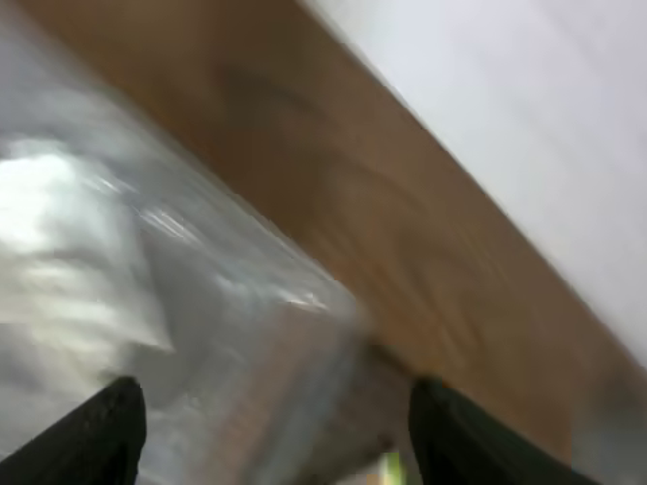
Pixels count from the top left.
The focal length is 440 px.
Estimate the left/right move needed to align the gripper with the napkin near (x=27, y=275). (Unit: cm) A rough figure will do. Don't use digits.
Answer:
Left fourteen centimetres
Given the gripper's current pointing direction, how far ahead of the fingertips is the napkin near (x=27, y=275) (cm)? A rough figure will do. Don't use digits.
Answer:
Fifteen centimetres
